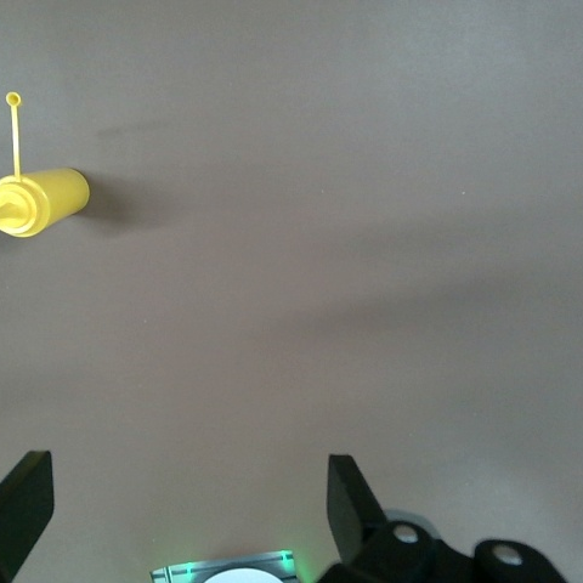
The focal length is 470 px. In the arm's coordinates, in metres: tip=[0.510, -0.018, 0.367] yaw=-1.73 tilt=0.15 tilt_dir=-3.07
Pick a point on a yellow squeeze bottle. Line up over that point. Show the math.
Yellow squeeze bottle: at (29, 201)
Where the gripper would land: (200, 261)
Error right in the picture ≈ -0.127 m
Error up in the picture ≈ 0.078 m
Picture right, in the arm's axes = (cos(yaw), sin(yaw)) = (cos(-1.73), sin(-1.73)) = (-0.159, -0.987)
Picture up, in the arm's axes = (-sin(yaw), cos(yaw)) = (0.987, -0.159)
Move = error right · picture right + error up · picture up = -0.127 · (-0.159, -0.987) + 0.078 · (0.987, -0.159) = (0.097, 0.113) m
New position = tip + move = (0.510, -0.018) + (0.097, 0.113) = (0.607, 0.095) m
Distance to move = √(0.097² + 0.113²) = 0.149 m
Lined up already (within 0.02 m)? 0.149 ≥ 0.02, so no
